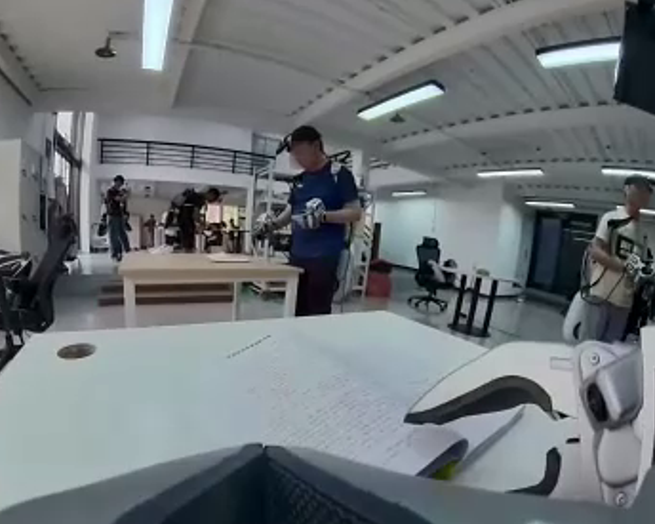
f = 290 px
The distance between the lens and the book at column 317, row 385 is 0.33 m.
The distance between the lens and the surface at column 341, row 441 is 0.23 m.
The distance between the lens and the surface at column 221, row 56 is 2.78 m.
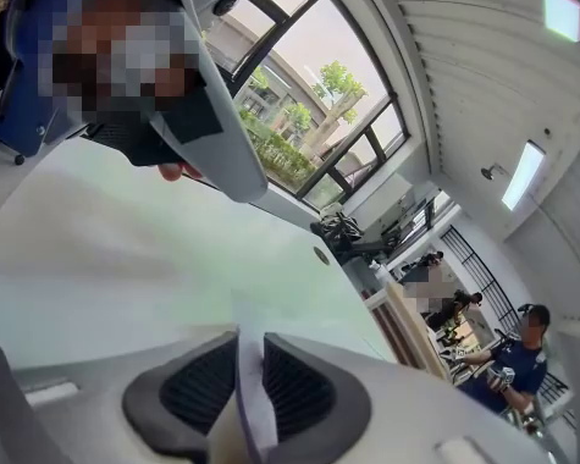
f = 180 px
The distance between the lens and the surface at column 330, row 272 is 0.42 m.
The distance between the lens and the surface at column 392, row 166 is 3.12 m.
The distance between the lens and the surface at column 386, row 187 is 3.11 m.
